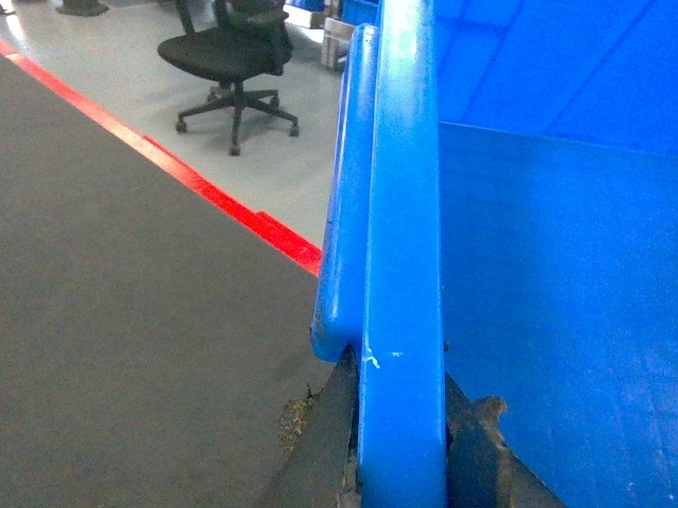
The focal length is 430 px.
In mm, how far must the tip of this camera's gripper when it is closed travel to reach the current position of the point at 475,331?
164

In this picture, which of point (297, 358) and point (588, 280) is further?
point (297, 358)

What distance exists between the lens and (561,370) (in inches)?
9.43

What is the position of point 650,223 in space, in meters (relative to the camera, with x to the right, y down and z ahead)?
(0.209, -0.028, 0.293)

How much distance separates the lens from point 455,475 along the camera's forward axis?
6.7cm

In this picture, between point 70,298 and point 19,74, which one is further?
point 19,74

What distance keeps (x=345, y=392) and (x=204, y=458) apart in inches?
12.36

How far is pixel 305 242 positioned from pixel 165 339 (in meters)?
0.202

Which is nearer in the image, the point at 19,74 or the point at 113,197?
the point at 113,197

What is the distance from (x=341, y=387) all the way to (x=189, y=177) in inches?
24.76

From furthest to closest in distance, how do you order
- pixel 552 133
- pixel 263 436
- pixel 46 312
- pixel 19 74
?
1. pixel 19 74
2. pixel 46 312
3. pixel 263 436
4. pixel 552 133

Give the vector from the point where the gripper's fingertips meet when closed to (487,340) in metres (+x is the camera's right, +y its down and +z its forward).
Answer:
(0.071, 0.021, 0.145)

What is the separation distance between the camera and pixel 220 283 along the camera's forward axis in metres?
0.483

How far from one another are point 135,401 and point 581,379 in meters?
0.343

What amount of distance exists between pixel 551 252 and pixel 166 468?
0.321 meters

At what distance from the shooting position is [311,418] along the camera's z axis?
7.2 centimetres

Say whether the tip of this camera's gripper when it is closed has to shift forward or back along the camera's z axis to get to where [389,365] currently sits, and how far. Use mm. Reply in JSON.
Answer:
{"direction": "back", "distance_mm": 25}

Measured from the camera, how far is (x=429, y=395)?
2.90 inches

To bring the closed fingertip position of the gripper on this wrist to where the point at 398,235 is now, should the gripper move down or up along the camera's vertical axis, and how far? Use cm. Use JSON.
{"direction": "up", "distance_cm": 2.8}

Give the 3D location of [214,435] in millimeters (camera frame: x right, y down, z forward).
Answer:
(-111, 142, 353)

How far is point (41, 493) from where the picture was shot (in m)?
0.308

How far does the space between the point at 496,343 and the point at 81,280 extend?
0.444m

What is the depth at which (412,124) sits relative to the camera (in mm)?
99

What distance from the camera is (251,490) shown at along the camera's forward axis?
0.326 meters

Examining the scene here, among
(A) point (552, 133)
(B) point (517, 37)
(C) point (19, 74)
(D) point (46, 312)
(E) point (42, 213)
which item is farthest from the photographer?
(C) point (19, 74)

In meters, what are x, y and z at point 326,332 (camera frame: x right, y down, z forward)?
(-0.004, 0.014, 0.089)

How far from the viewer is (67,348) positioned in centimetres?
40.0
